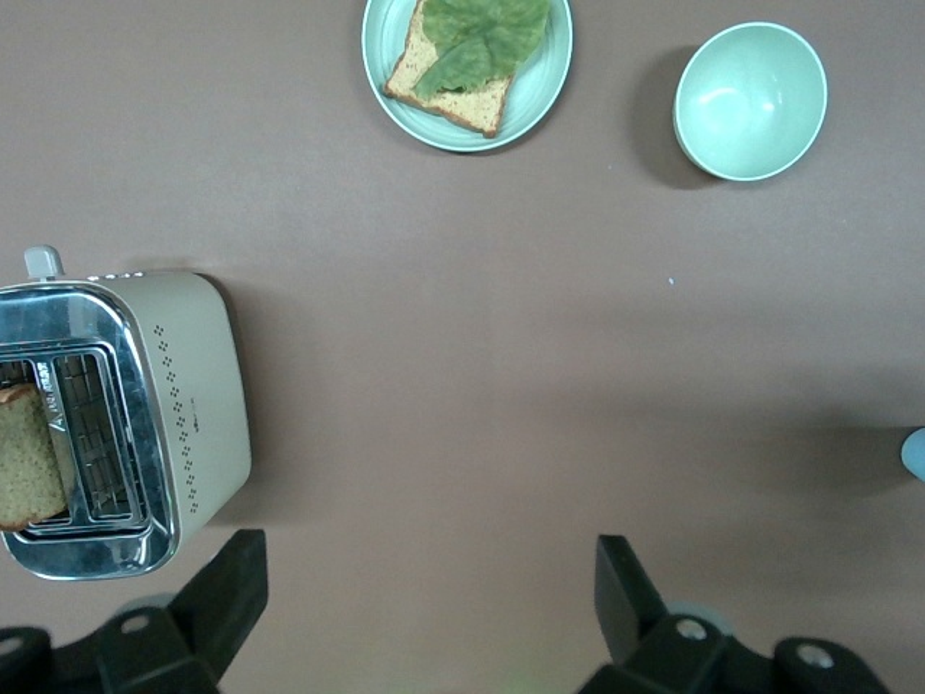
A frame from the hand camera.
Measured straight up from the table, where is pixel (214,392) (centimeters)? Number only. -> 7.7
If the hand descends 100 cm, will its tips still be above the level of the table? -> no
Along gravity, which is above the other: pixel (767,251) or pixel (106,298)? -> pixel (106,298)
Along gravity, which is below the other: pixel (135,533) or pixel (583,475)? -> pixel (583,475)
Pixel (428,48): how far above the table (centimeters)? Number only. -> 2.1
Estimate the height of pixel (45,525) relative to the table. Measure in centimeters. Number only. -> 17.6
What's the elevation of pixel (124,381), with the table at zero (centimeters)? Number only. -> 17.5
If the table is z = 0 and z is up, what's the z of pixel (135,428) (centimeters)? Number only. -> 17.4
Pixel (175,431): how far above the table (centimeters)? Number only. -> 15.1
